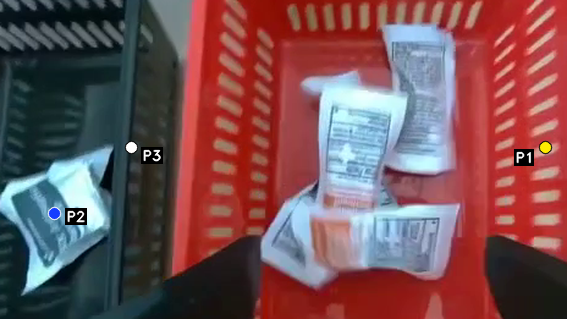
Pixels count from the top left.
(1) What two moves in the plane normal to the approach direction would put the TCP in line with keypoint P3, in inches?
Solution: 2.9 left / 1.0 up
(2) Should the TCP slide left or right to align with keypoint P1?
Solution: right
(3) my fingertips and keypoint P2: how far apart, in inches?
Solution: 5.8
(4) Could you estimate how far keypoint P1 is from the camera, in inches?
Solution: 4.7
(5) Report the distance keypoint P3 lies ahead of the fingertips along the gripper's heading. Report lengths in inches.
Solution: 0.8
